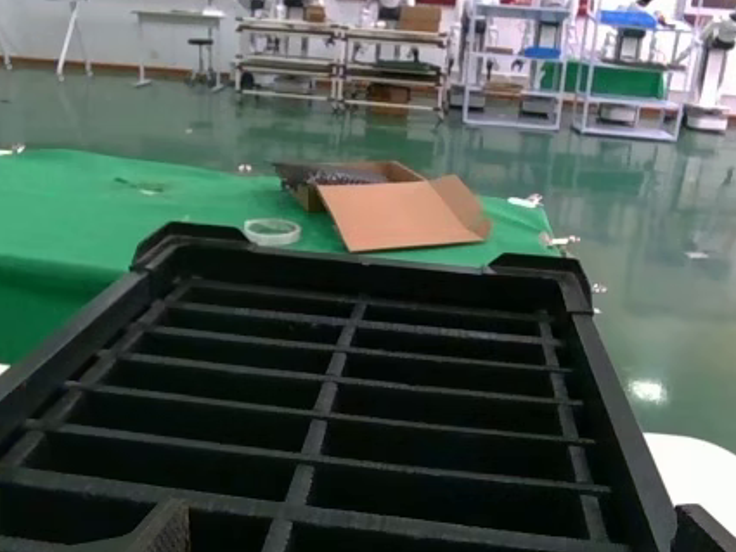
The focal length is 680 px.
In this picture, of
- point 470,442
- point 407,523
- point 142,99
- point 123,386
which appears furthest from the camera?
point 142,99

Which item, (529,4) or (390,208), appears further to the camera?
(529,4)

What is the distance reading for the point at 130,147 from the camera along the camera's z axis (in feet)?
15.37

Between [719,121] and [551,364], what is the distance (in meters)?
7.17

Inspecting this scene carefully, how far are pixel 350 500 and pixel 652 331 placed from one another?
266.5 cm

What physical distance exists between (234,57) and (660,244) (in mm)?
4992

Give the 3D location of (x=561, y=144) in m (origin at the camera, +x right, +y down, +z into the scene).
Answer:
(1.718, -1.165, 5.893)

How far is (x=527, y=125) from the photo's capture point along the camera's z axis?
20.377 feet

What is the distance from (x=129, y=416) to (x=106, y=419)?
1.3 cm

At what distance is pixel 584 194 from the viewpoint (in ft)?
14.70

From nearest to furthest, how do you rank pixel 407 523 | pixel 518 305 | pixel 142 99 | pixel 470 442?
1. pixel 407 523
2. pixel 470 442
3. pixel 518 305
4. pixel 142 99

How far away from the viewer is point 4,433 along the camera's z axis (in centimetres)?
34.8

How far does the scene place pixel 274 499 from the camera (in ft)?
1.17

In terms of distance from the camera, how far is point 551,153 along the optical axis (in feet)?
18.04

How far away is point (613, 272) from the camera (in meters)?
3.28

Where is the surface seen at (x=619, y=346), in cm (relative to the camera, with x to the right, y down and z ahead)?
(96.9, 27.3, 260.7)

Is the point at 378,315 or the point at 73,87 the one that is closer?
the point at 378,315

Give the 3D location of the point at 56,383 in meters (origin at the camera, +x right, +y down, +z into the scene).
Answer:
(-0.177, 0.061, 0.394)

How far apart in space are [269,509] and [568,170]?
5.06 m

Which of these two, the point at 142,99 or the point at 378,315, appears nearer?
the point at 378,315

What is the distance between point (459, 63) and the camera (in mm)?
6654

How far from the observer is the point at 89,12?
7053 millimetres

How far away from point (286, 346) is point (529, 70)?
6.59m
